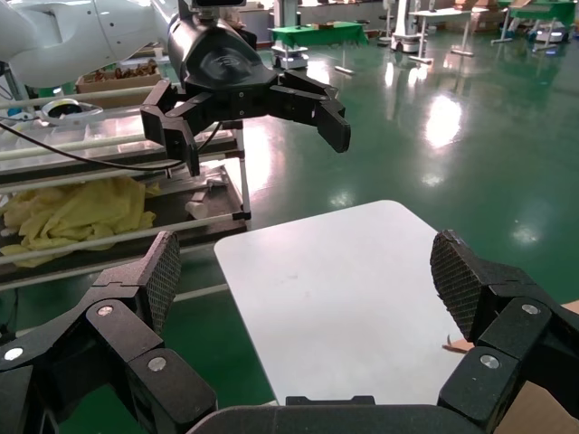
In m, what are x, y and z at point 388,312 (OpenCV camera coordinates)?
(0.205, 0.199, 0.824)

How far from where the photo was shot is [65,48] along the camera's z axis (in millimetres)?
473

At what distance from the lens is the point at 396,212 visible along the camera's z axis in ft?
3.760

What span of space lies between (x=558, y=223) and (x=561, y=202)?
0.254 meters

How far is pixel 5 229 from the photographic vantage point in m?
1.459

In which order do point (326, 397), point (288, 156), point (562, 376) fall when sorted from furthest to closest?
point (288, 156) → point (326, 397) → point (562, 376)

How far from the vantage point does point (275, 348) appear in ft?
2.468

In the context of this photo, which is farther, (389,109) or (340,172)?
(389,109)

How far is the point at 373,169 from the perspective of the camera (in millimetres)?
2815

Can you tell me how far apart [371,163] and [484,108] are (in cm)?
169.6

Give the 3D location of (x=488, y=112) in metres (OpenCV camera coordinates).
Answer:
(1.854, -0.973, 3.717)

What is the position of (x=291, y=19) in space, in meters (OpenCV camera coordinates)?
(0.025, -2.686, 5.370)

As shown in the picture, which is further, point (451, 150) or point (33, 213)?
point (451, 150)

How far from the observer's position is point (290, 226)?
1097 millimetres

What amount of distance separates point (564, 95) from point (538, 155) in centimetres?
168.6

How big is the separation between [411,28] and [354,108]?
8.855ft

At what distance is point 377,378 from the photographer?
0.694 m

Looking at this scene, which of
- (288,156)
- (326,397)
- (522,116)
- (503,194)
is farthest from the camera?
(522,116)

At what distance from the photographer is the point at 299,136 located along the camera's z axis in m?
3.350

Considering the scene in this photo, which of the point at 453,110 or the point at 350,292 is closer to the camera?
the point at 350,292

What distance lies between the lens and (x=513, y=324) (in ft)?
0.310

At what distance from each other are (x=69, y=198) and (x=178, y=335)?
688 millimetres

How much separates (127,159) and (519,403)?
1.194m
